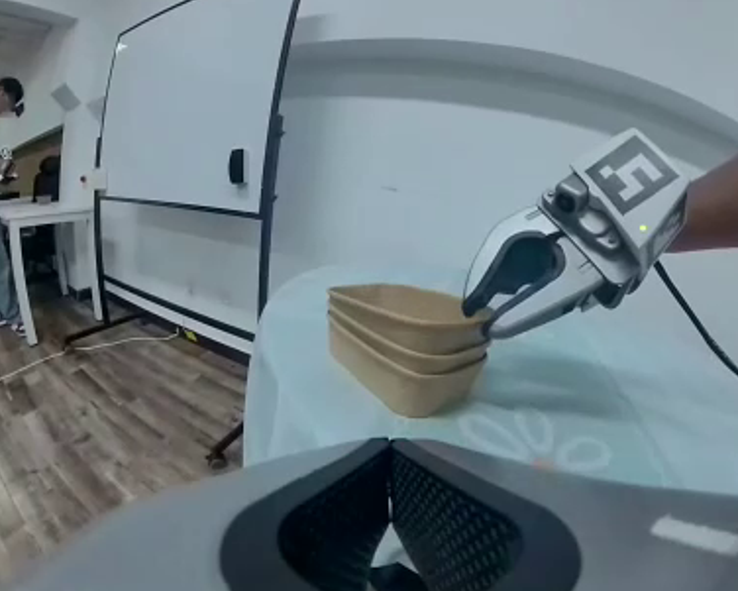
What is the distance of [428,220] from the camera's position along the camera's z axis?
106.6 centimetres

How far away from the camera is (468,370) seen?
0.243m

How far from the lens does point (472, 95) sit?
0.897m

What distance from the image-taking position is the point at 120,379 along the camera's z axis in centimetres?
126.1

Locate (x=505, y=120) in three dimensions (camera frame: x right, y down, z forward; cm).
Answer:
(46.9, -61.4, 88.2)

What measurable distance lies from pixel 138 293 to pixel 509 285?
5.423 ft

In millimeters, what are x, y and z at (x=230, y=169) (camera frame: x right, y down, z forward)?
(-460, -413, 894)

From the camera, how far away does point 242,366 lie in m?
1.583

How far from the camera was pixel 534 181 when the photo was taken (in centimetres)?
89.8

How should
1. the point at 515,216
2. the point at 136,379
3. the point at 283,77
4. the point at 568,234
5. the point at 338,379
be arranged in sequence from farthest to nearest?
the point at 136,379
the point at 283,77
the point at 338,379
the point at 515,216
the point at 568,234

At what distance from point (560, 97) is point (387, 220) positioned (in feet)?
2.559

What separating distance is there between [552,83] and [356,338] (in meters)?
1.133

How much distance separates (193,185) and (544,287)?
1.198 meters

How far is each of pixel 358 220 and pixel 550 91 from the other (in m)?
0.864

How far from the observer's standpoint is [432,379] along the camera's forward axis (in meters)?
0.227

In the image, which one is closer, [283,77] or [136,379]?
[283,77]

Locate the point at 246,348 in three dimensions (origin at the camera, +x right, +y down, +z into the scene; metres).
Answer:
(-0.684, 0.294, 1.582)

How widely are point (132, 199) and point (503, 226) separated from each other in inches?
62.33

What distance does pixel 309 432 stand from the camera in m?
0.219

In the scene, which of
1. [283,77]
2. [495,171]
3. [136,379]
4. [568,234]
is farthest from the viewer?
[136,379]

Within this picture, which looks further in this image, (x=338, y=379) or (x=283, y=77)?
(x=283, y=77)

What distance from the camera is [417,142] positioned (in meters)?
1.009

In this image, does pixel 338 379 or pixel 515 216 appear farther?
pixel 338 379
